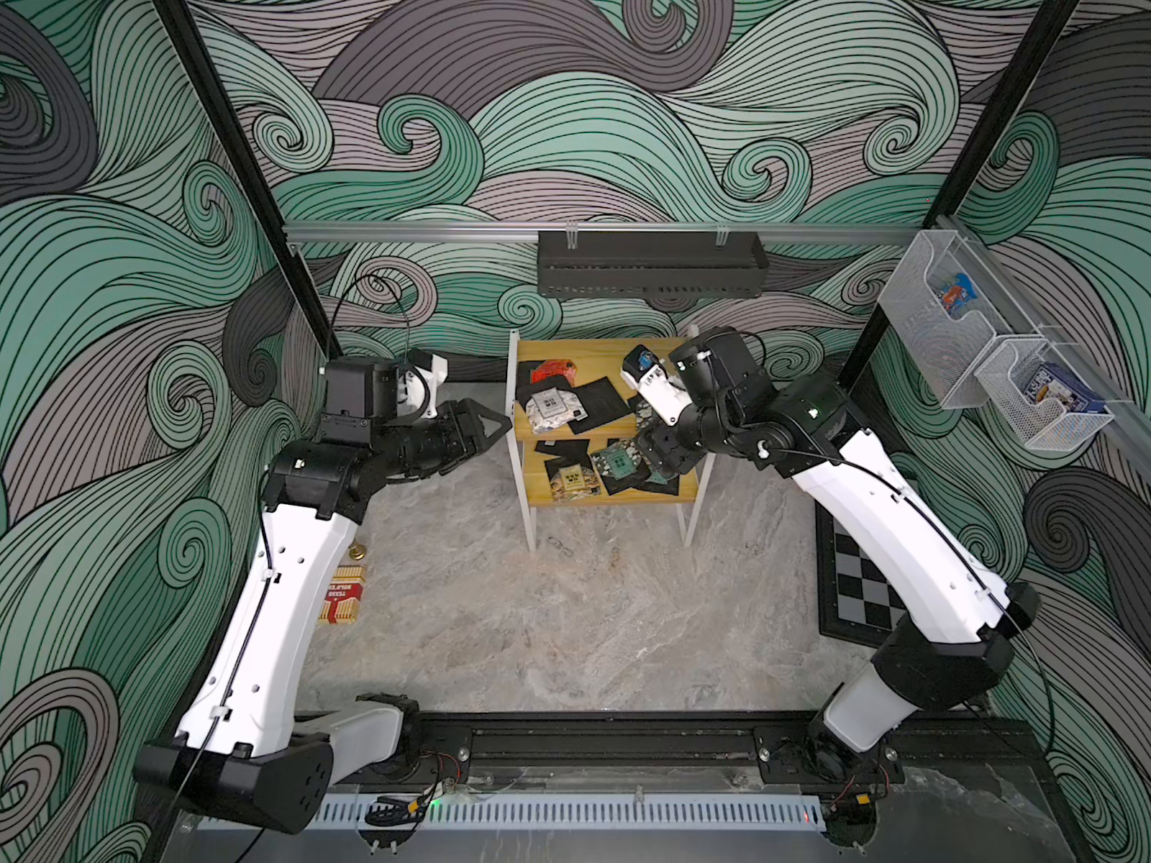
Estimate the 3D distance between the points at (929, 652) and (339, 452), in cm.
53.5
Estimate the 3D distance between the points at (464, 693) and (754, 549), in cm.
56.0
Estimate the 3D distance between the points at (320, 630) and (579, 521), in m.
0.479
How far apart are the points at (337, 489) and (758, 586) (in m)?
0.746
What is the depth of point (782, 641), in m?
0.857
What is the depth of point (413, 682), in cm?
82.0
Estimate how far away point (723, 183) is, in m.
0.922
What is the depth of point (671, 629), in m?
0.869
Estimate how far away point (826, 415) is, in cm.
43.9
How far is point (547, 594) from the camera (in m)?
0.912
